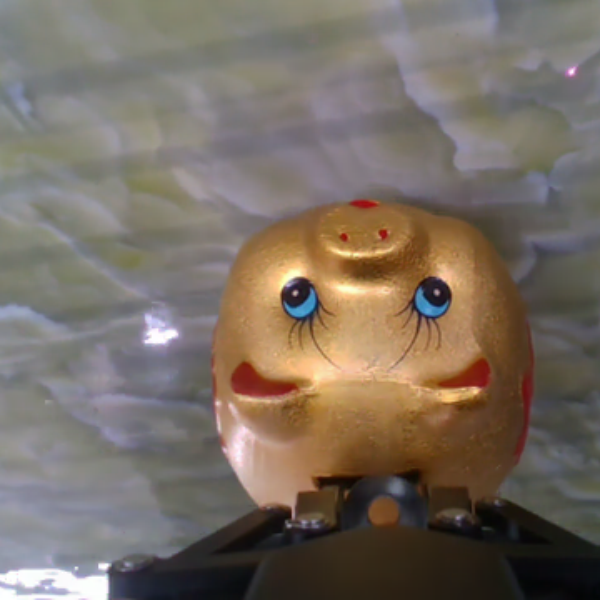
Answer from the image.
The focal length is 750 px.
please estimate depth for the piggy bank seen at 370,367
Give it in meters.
0.245 m, roughly.
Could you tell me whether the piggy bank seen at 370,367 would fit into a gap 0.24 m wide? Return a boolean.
true
